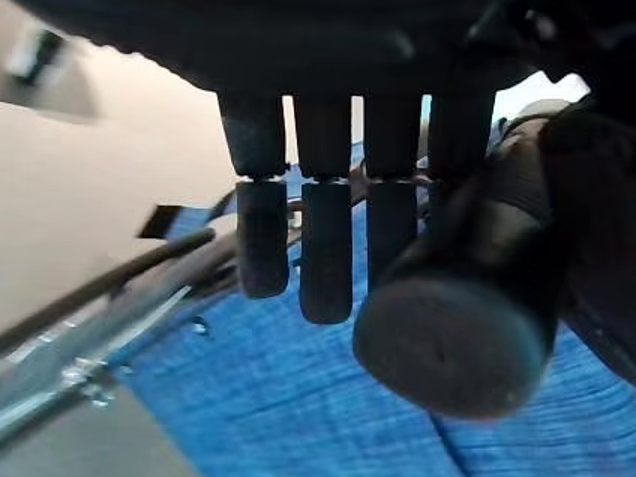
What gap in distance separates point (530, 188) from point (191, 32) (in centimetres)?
6.3

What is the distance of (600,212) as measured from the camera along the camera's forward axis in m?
0.066

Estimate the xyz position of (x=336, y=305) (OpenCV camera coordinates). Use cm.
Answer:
(0.6, 1.9, 13.2)

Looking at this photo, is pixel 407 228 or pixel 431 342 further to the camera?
pixel 407 228

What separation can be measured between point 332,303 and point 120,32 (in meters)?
0.083

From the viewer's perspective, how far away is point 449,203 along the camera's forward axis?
0.090 metres

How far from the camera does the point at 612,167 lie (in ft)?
0.198

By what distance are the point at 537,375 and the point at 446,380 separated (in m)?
0.014

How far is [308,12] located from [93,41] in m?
0.036

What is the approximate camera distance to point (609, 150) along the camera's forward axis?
6.0 centimetres

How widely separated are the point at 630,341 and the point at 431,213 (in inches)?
1.76

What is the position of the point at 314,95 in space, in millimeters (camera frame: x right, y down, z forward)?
(0, -27, 88)

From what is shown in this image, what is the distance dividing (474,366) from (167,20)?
6.9 cm

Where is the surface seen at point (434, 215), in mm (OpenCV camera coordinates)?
(23, -5, 89)

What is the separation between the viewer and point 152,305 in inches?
12.59

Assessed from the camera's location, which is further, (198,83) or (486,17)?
(198,83)

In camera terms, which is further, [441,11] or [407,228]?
[407,228]

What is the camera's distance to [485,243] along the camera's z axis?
0.072 meters

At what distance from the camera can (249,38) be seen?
0.236 ft

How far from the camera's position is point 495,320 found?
6.6 cm

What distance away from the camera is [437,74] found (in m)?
0.079
